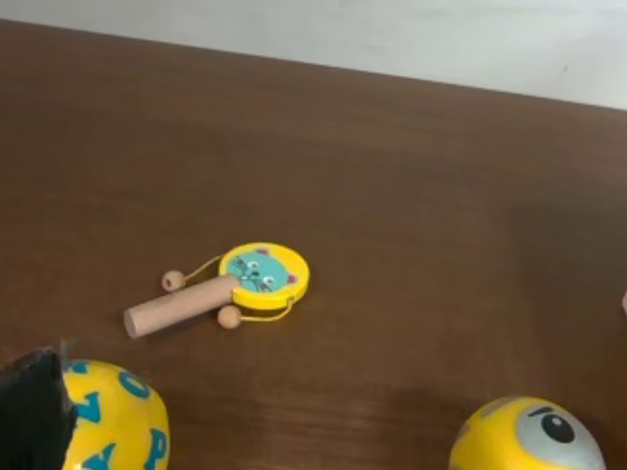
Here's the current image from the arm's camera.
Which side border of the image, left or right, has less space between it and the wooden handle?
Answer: left
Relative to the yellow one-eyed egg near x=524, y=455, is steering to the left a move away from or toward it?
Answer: away from
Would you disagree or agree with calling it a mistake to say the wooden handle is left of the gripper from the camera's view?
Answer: disagree
